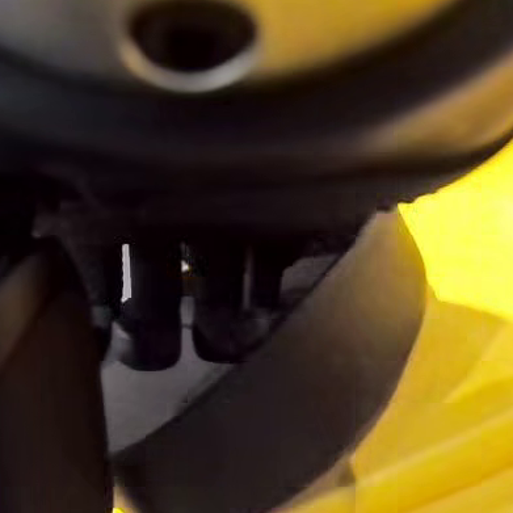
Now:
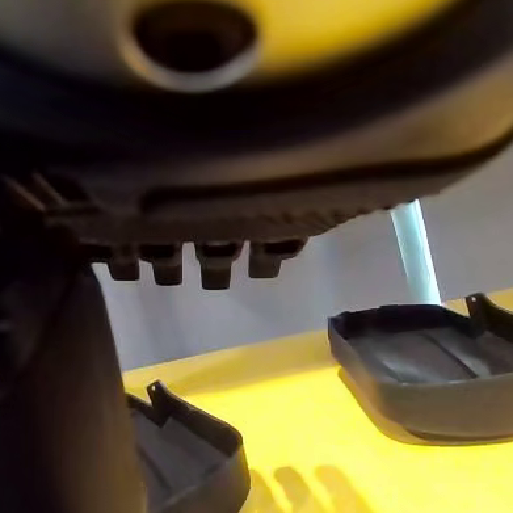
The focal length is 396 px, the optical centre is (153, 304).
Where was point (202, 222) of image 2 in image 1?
on the gripper
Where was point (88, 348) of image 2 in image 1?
on the gripper
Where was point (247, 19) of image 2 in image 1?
on the gripper
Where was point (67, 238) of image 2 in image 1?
on the gripper
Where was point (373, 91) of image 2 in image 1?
on the gripper
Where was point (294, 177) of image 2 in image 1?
on the gripper
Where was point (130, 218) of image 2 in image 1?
on the gripper
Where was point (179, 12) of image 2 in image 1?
on the gripper
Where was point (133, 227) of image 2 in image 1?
on the gripper
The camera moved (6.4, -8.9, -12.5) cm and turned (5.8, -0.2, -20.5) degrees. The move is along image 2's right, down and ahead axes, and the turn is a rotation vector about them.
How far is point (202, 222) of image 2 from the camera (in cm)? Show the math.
In image 1: it moves with the camera, so can't triangulate
Depth by eye ≈ 6.4 cm
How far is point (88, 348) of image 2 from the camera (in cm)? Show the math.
In image 1: it moves with the camera, so can't triangulate
Depth by eye ≈ 6.6 cm
